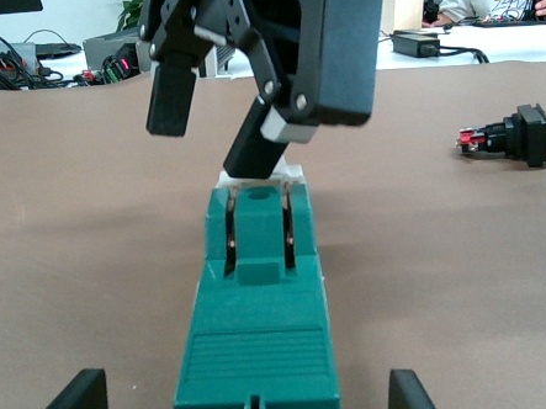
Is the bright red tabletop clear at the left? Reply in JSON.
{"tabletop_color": "brown", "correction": "The tabletop is brown, not bright red."}
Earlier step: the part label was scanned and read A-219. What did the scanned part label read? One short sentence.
The part label read A-219.
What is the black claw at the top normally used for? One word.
Gripping
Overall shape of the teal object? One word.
Rectangular
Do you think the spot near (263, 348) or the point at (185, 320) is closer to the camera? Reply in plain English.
That would be the spot near (263, 348).
